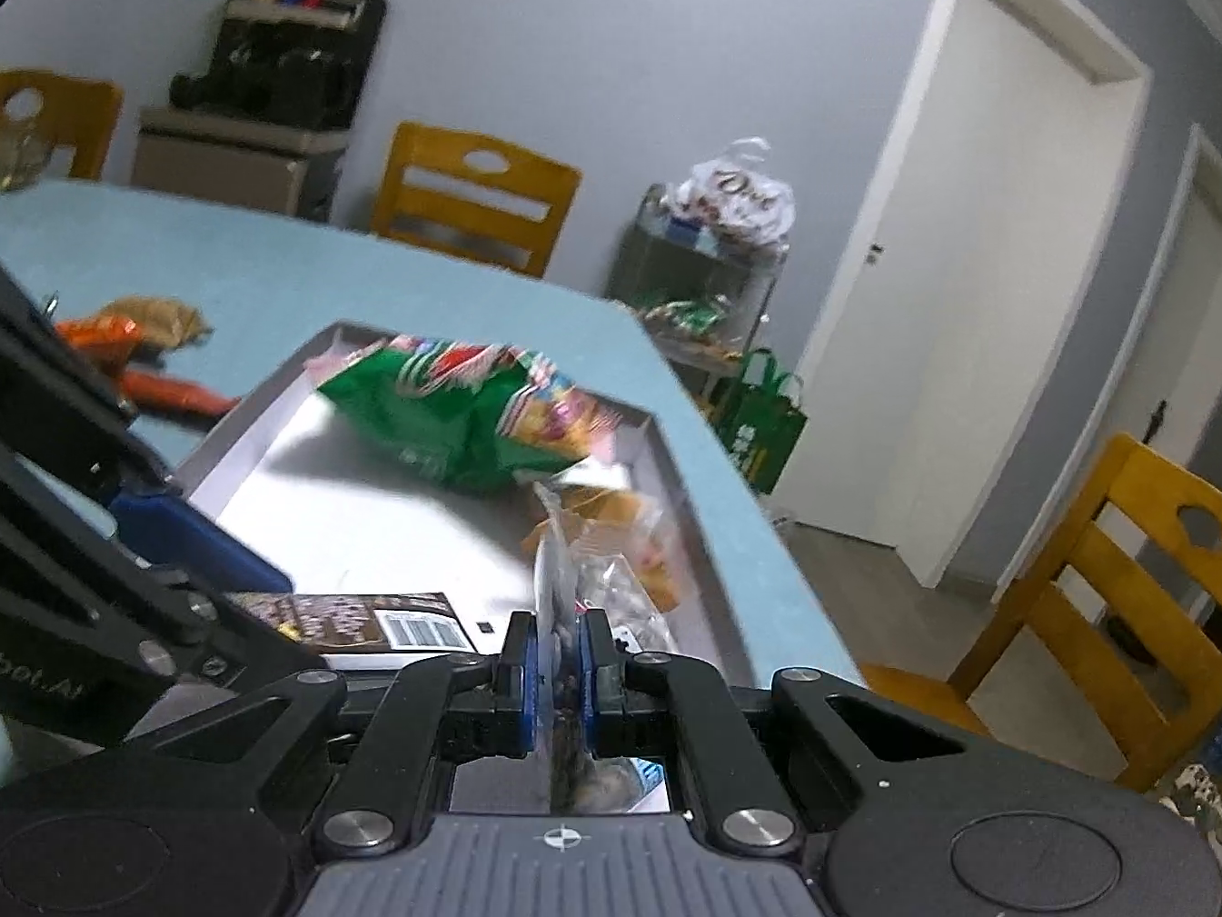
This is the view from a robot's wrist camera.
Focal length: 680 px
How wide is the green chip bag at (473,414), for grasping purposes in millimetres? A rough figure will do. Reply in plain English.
The width across the green chip bag at (473,414) works out to 66 mm.
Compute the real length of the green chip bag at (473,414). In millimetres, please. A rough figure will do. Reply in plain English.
Physically, the green chip bag at (473,414) is about 123 mm in length.
